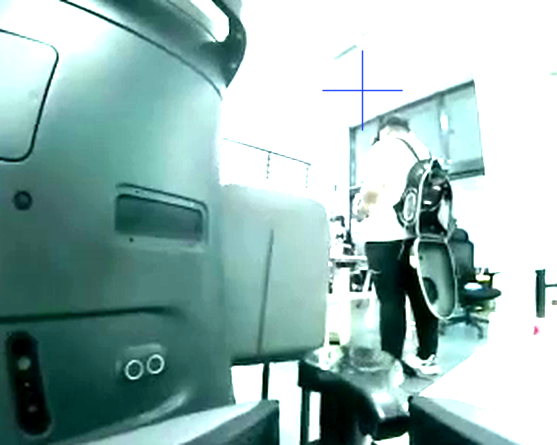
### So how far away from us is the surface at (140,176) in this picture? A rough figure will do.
31 cm

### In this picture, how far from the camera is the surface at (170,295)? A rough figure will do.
32 cm

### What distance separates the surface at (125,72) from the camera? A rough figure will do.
30 cm

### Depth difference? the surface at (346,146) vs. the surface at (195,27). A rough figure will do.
594 cm

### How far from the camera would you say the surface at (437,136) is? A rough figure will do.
478 cm

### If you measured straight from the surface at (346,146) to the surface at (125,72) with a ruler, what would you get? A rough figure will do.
643 cm

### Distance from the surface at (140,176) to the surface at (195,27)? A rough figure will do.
23 cm

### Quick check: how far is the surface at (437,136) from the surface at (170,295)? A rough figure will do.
568 cm

